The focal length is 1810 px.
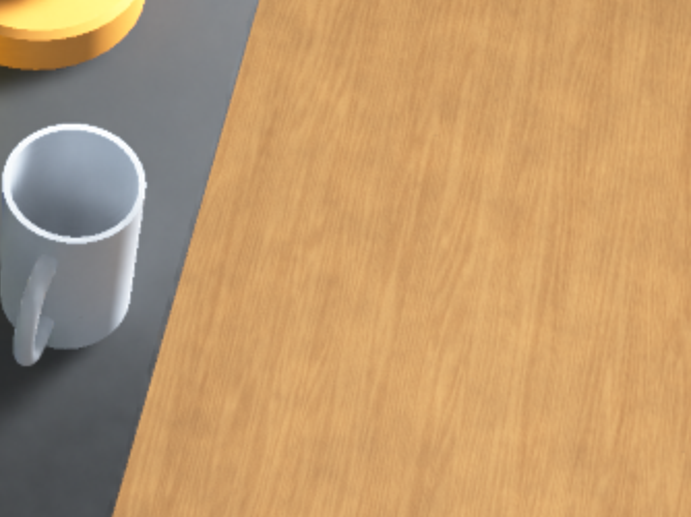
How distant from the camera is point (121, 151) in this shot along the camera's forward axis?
872 mm

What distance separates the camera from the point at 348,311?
2053 millimetres

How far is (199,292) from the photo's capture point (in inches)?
79.99

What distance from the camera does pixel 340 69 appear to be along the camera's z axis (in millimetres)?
2228

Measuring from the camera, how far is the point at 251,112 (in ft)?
7.12

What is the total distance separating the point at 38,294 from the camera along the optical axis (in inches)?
32.99
